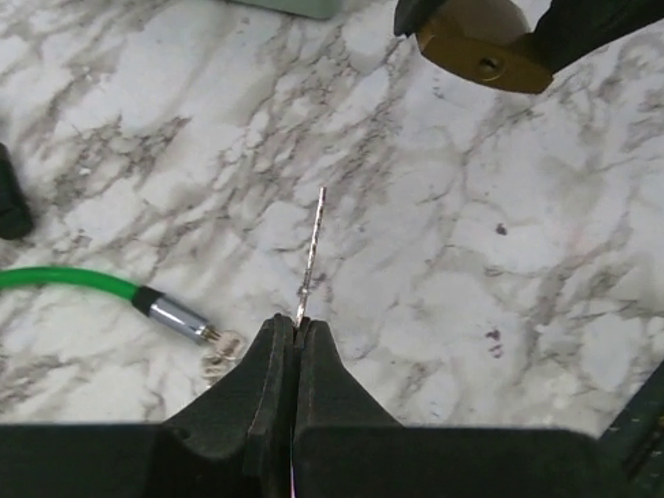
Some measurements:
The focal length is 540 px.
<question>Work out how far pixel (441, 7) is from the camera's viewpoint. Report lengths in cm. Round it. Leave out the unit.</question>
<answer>19</answer>
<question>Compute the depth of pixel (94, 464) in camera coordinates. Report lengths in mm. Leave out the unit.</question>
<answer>32</answer>
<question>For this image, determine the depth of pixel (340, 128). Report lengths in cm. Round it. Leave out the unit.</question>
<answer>42</answer>
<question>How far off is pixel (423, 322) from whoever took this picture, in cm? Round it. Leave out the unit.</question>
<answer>37</answer>
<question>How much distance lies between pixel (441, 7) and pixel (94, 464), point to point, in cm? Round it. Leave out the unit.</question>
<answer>20</answer>
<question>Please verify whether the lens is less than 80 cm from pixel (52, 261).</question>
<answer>yep</answer>
